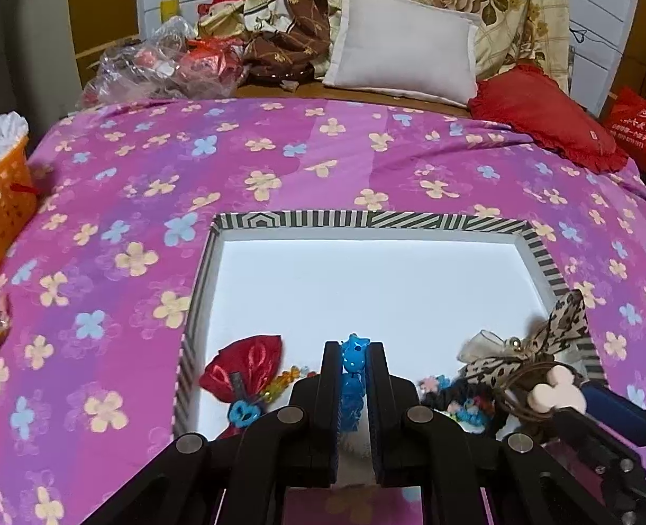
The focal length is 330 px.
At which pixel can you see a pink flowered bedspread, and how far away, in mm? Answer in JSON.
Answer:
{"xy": [302, 152], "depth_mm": 441}

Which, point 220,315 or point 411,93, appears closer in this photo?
point 220,315

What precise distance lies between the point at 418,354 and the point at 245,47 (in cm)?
84.2

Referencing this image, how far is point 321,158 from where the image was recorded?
42.1 cm

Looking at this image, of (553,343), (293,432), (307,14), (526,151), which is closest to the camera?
(293,432)

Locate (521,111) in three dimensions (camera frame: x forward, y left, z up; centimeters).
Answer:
(58.8, -44.4, 35.4)

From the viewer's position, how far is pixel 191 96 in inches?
26.20

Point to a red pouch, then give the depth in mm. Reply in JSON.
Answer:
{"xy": [244, 364], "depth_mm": 213}

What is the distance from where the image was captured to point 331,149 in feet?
1.442

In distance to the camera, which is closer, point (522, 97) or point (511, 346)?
point (511, 346)

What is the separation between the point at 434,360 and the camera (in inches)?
9.38

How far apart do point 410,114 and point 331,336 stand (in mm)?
465

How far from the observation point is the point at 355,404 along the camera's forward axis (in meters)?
0.117

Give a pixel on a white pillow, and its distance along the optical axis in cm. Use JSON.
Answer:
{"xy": [403, 46], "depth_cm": 69.0}

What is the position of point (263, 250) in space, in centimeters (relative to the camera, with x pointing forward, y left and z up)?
(30.8, 5.7, 1.2)

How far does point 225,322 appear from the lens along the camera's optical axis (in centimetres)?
25.7

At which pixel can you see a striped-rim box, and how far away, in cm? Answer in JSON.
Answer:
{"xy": [371, 221], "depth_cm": 30.5}

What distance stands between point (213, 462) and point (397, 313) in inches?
8.65

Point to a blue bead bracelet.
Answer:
(353,396)

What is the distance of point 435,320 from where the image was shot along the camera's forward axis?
0.863ft

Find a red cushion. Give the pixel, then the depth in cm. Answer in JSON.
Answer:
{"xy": [546, 115], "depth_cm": 55.9}

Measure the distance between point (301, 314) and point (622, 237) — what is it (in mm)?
526

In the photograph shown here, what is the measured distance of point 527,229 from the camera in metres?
0.304
